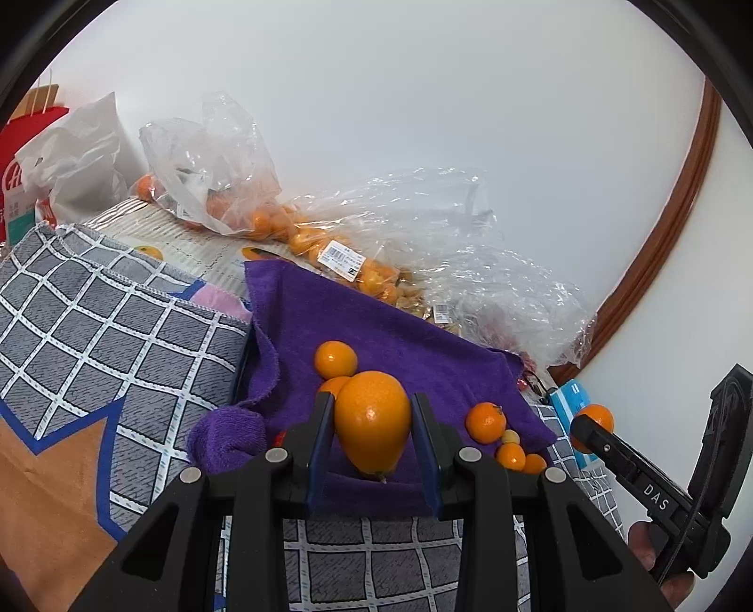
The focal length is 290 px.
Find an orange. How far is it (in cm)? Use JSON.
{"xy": [335, 360], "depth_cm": 21.9}
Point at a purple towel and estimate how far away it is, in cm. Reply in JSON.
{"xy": [299, 309], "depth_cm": 26.8}
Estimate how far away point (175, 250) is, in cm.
24.4
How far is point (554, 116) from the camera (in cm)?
32.5
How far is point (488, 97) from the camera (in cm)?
31.8
